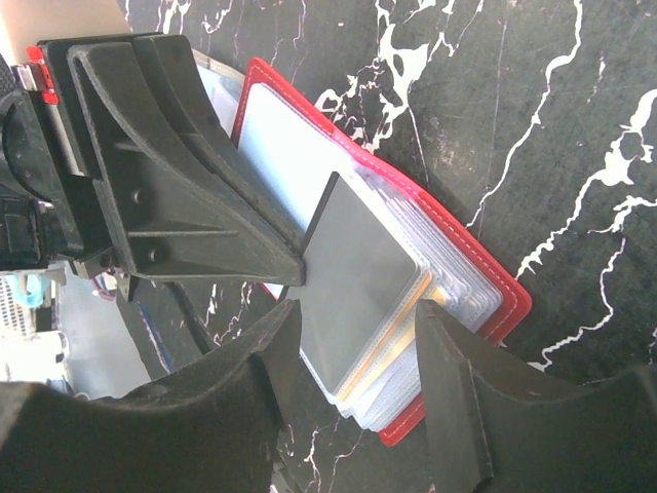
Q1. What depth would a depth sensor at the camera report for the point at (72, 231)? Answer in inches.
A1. 7.9 in

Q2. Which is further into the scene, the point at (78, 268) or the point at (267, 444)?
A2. The point at (78, 268)

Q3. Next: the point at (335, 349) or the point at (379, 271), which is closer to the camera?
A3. The point at (379, 271)

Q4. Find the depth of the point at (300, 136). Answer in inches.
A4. 7.5 in

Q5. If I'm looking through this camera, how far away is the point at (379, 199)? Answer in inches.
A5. 6.2 in

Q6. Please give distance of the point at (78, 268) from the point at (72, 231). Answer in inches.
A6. 0.6 in

